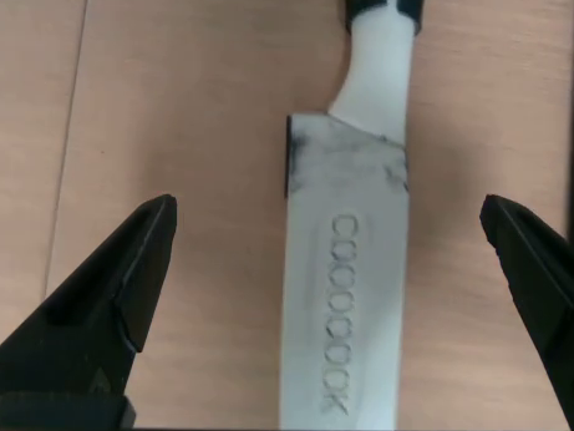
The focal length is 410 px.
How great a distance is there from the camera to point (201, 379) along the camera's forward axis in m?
0.15

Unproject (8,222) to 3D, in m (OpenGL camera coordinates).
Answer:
(-0.108, -0.003, -0.160)

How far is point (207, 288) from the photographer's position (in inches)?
6.11

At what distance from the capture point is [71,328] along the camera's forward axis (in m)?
0.07

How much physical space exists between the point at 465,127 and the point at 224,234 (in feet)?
0.34

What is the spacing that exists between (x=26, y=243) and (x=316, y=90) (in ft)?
0.42

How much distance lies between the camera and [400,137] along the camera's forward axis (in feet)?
0.48

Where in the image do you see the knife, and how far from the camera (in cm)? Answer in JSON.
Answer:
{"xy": [334, 364], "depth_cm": 13.9}

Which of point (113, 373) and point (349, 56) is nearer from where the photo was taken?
point (113, 373)

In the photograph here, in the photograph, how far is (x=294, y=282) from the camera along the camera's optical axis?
14.3cm

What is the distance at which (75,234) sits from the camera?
0.16m

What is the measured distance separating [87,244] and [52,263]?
0.01 m

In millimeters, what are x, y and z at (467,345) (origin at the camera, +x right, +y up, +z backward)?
(68, -49, -150)

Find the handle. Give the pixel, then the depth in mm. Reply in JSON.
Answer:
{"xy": [385, 54], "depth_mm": 148}

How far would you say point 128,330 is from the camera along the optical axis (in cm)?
8.9

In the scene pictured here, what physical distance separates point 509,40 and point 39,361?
0.19m

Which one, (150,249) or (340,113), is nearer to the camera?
(150,249)

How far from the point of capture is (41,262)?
0.519 feet

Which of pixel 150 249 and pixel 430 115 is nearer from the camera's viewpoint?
pixel 150 249
